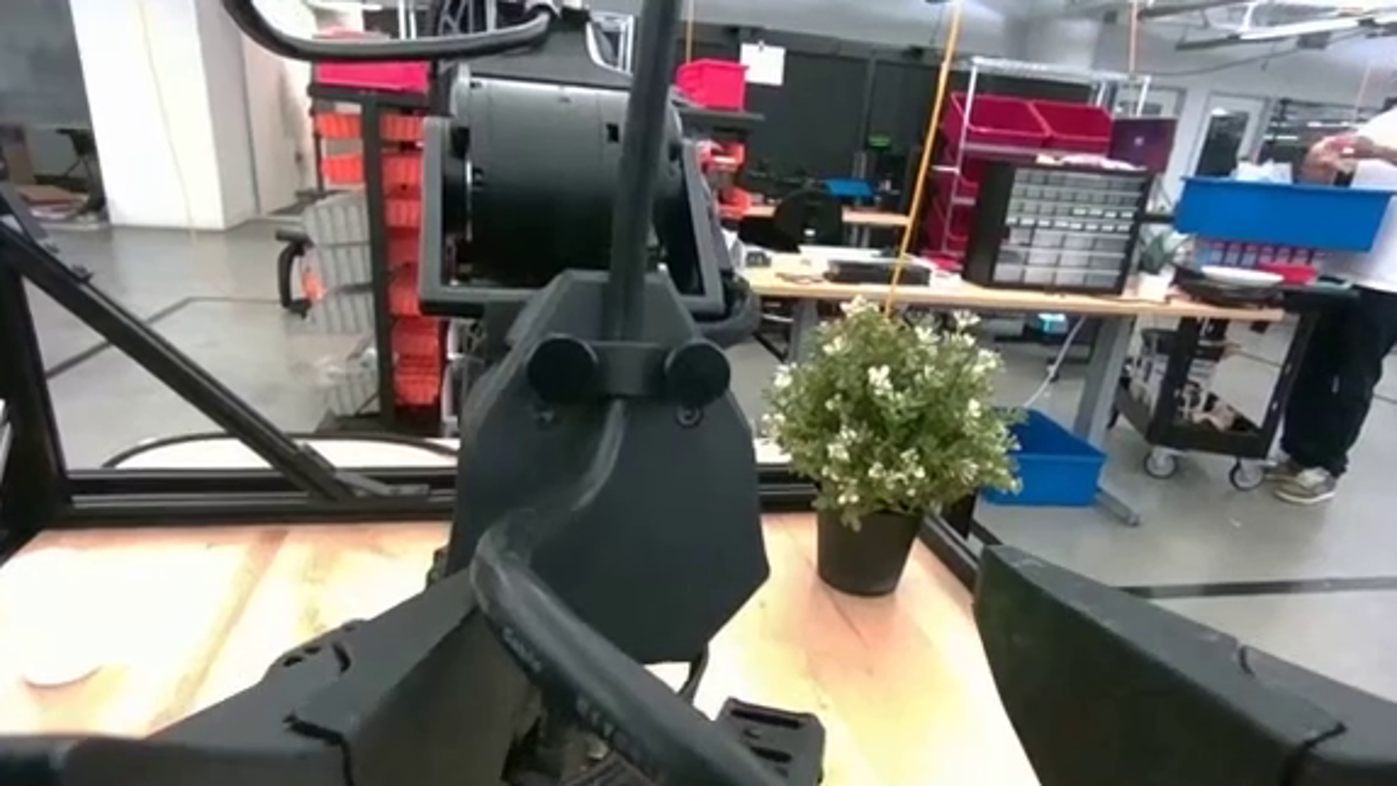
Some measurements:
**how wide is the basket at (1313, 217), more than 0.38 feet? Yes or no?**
Yes.

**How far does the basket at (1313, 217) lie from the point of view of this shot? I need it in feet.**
8

